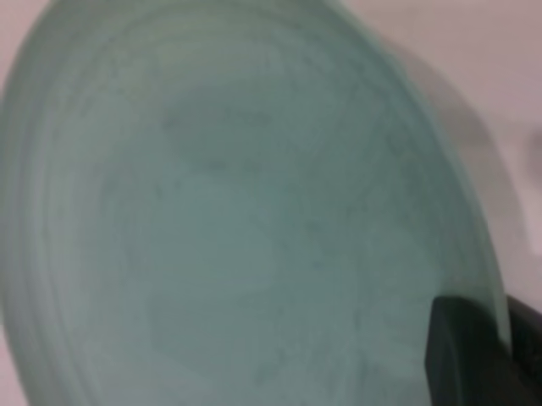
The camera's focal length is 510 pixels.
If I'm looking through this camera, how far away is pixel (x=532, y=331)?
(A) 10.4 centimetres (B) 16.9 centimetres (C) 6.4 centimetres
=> A
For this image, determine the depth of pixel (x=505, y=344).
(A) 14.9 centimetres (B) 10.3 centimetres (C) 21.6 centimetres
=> B
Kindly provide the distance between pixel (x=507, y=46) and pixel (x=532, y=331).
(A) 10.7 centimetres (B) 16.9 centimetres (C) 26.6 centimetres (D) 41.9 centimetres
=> A
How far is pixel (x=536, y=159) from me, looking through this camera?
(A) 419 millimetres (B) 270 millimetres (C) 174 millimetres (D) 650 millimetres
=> C
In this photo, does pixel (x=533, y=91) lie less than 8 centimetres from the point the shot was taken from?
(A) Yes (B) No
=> B
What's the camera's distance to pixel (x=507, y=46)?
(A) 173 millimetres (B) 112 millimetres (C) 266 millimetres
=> A
